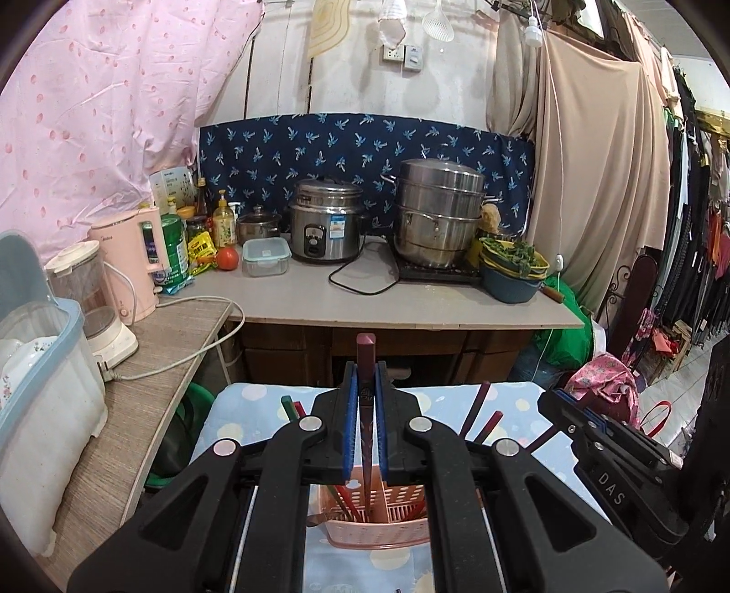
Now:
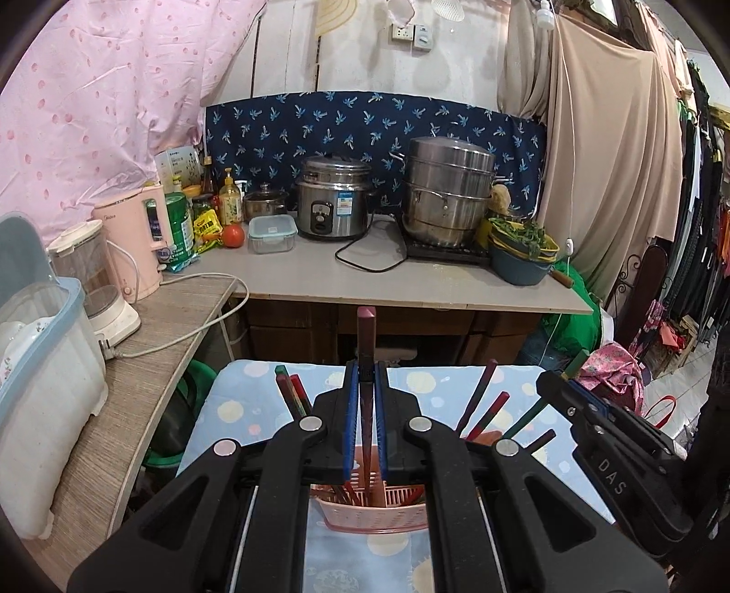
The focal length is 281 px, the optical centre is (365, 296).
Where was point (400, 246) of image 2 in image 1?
[392, 268]
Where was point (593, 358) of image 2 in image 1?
[586, 370]
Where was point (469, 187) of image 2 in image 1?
[459, 209]
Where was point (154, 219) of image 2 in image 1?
[150, 241]
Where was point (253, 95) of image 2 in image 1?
[247, 116]
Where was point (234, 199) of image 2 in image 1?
[228, 221]
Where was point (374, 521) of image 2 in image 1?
[377, 537]
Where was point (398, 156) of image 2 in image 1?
[389, 178]
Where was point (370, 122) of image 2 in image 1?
[361, 145]
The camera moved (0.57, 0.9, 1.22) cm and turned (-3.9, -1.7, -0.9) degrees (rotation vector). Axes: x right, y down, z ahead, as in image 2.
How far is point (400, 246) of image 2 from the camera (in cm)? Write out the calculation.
Match in image 1: (392, 268)
Lens distortion: small
Corrected for the turn = (392, 268) rotated by (3.9, 1.7, 0.9) degrees = (401, 249)
Disparity in y = 249 - 246 = 3 px, too small to triangulate
Depth: about 92.4 cm
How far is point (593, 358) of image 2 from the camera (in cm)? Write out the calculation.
Match in image 1: (586, 370)
Lens distortion: too large to triangulate
Depth: about 80.5 cm
